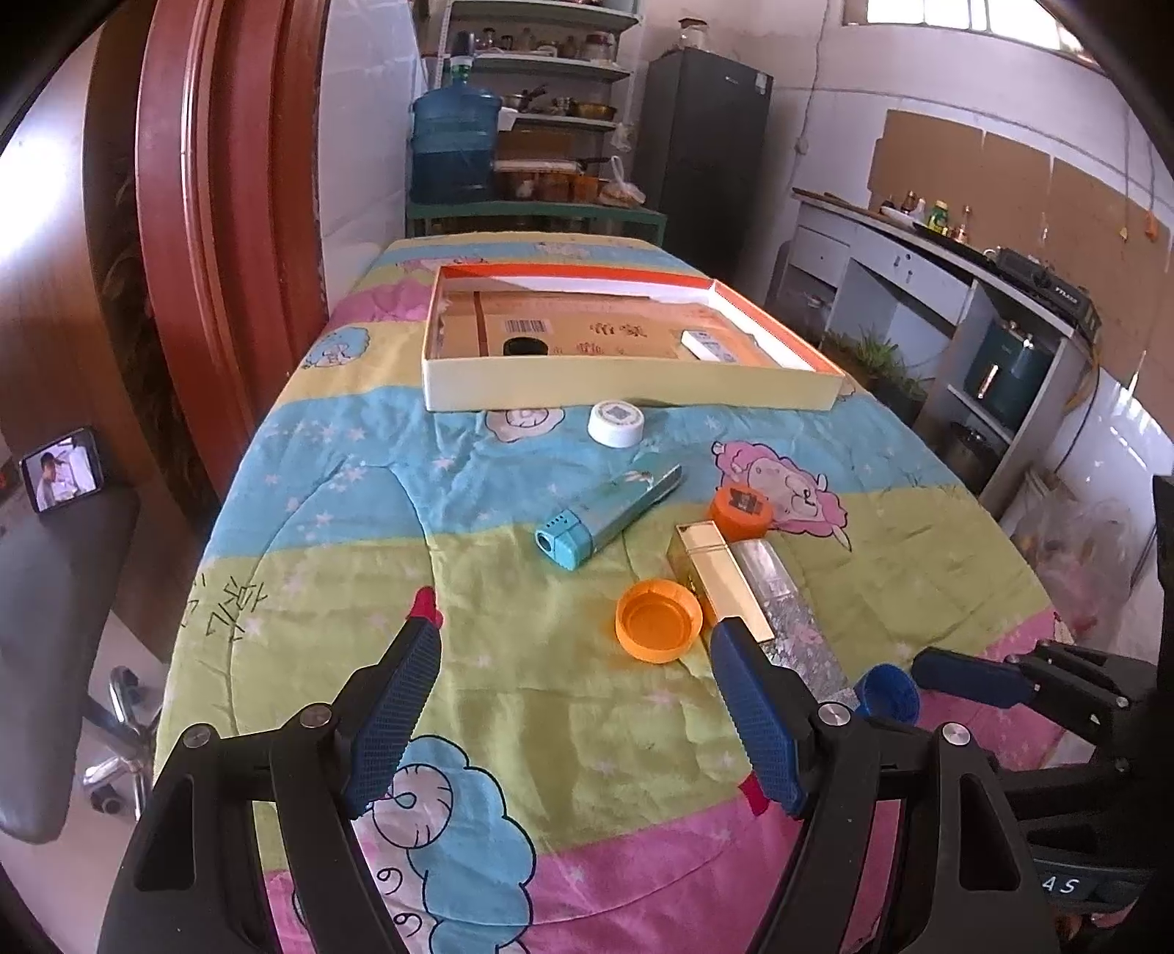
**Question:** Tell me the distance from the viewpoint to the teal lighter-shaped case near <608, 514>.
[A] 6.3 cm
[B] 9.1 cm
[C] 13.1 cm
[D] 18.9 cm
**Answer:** D

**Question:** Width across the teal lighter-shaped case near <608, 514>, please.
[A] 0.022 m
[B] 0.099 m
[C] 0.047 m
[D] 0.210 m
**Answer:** A

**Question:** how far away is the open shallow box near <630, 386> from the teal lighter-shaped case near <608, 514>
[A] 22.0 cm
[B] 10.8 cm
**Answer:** B

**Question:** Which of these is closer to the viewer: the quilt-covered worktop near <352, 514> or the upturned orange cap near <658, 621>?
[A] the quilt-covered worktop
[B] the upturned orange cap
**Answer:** B

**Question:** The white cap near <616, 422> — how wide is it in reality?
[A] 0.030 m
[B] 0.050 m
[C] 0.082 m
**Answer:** A

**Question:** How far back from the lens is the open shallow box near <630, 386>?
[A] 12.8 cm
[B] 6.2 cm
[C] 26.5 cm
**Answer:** C

